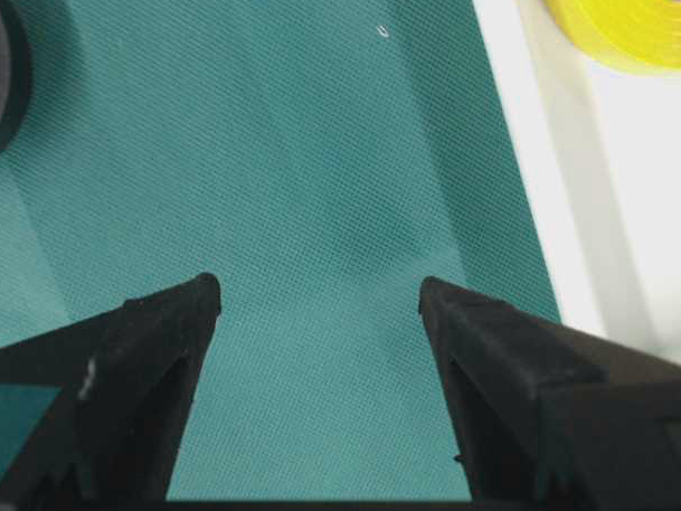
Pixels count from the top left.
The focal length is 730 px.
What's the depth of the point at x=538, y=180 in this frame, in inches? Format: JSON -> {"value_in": 7.3}
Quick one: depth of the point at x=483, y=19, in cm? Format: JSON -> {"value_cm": 18.0}
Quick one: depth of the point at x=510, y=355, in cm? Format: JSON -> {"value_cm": 10.2}
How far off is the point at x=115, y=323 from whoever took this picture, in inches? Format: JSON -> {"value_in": 4.5}
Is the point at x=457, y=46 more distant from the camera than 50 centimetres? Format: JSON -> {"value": false}
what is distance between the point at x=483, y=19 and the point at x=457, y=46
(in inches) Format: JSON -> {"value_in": 1.6}
